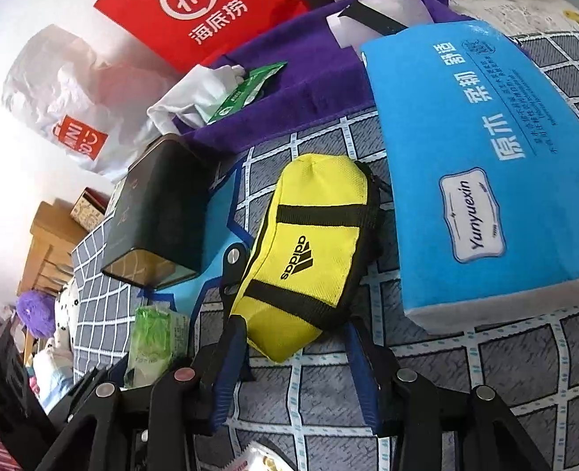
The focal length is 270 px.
Need to know if the spot at pixel x=282, y=352 is further from the camera than the spot at pixel x=104, y=375.
no
Need to know if the spot at pixel x=306, y=379 is further from the camera than the spot at pixel x=225, y=220.
no
Need to know if the spot at pixel x=156, y=230 is further from the camera than the spot at pixel x=79, y=152.
no
Where along the depth axis is the spot at pixel x=445, y=264, counting from the camera, in centimetres? Tell me briefly.
In this image, the depth of the spot at pixel x=445, y=264 is roughly 6.5cm.
